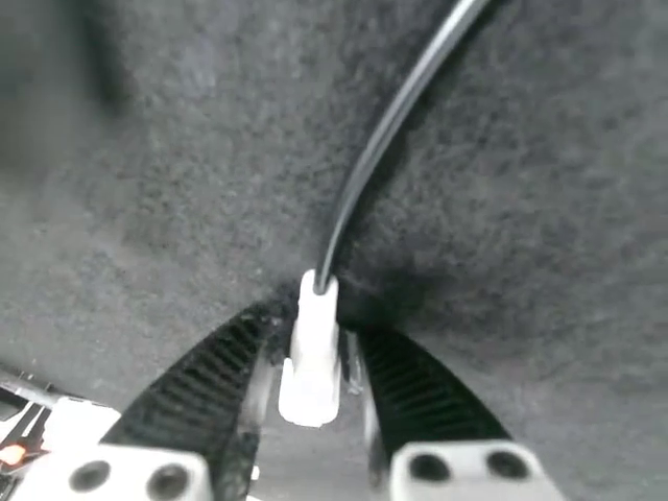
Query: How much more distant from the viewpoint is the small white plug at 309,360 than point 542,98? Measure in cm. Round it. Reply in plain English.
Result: Looks like 5 cm.
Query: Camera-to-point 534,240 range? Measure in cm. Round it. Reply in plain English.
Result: About 9 cm from the camera.
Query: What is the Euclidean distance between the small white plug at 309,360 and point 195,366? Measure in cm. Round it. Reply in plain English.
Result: Looks like 3 cm.
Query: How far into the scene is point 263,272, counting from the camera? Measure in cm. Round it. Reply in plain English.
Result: It's 12 cm away.
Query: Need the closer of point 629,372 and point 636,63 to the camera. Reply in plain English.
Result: Point 636,63.
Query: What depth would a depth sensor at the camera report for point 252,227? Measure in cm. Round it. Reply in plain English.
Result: Point 252,227 sits about 10 cm away.
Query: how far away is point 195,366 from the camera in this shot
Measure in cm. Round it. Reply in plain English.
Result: 10 cm.
